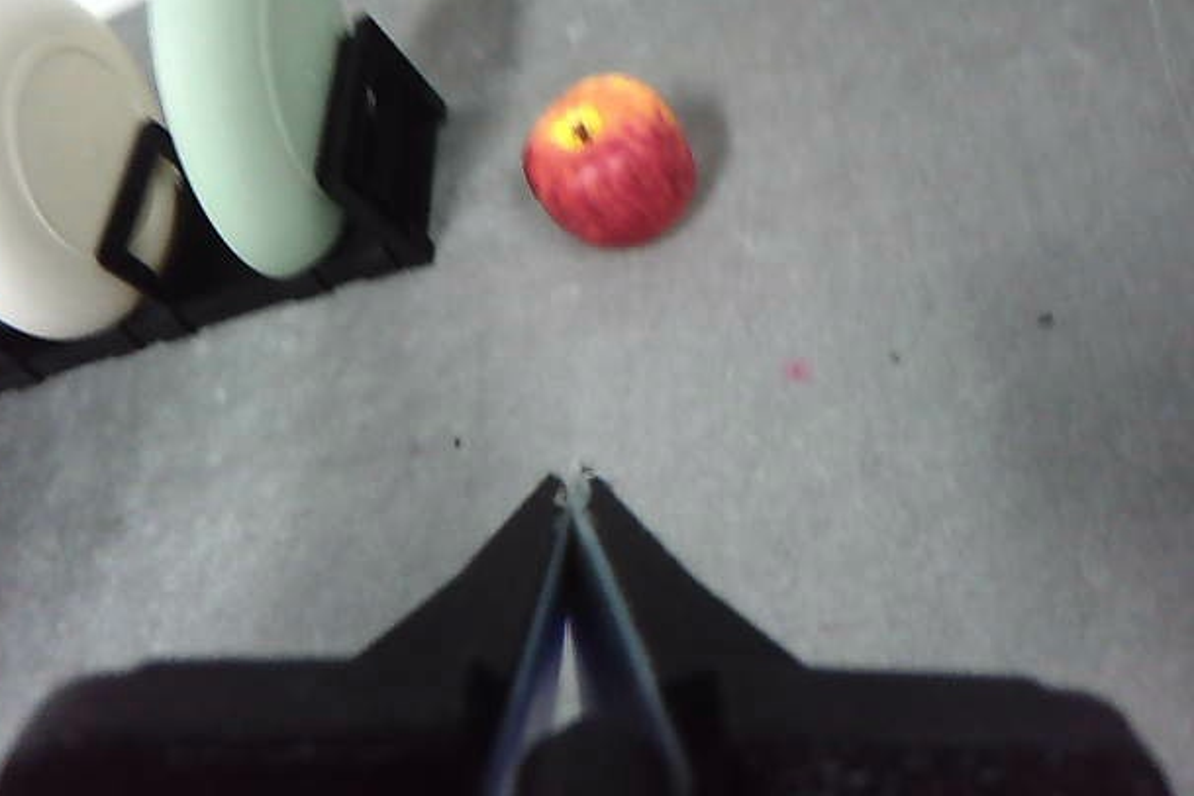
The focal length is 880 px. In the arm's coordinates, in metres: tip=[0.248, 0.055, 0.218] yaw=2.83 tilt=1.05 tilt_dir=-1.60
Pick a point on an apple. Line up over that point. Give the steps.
Apple: at (608, 159)
Going straight down, the gripper lands at: (855, 739)
Error right in the image ~ -0.049 m
Error up in the image ~ 0.213 m
Image right, in the arm's axes = (cos(yaw), sin(yaw)) = (cos(2.83), sin(2.83)) = (-0.952, 0.307)
Image up, in the arm's axes = (-sin(yaw), cos(yaw)) = (-0.307, -0.952)
Move = error right * image right + error up * image up = -0.049 * (-0.952, 0.307) + 0.213 * (-0.307, -0.952) = (-0.019, -0.218) m
Goal = tip + move = (0.248, 0.055) + (-0.019, -0.218) = (0.229, -0.163) m
Length of the move = sqrt((-0.019)**2 + (-0.218)**2) = 0.219 m
Lined up before the move (within 0.02 m)? 0.219 >= 0.02, so no
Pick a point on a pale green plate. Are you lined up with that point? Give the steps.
Pale green plate: at (246, 12)
Going straight down, the gripper lands at: (855, 739)
Error right in the image ~ -0.171 m
Error up in the image ~ 0.262 m
Image right, in the arm's axes = (cos(yaw), sin(yaw)) = (cos(2.83), sin(2.83)) = (-0.952, 0.307)
Image up, in the arm's axes = (-sin(yaw), cos(yaw)) = (-0.307, -0.952)
Move = error right * image right + error up * image up = -0.171 * (-0.952, 0.307) + 0.262 * (-0.307, -0.952) = (0.082, -0.302) m
Goal = tip + move = (0.248, 0.055) + (0.082, -0.302) = (0.330, -0.247) m
Length of the move = sqrt(0.082**2 + (-0.302)**2) = 0.313 m
Lined up (within 0.02 m)? 0.313 >= 0.02, so no
